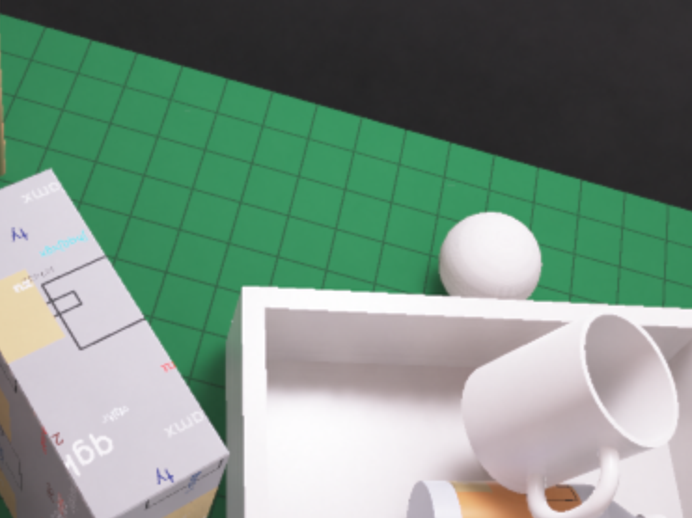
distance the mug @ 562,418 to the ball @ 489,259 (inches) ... 6.2
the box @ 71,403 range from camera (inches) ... 19.0
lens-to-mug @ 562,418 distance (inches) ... 24.4
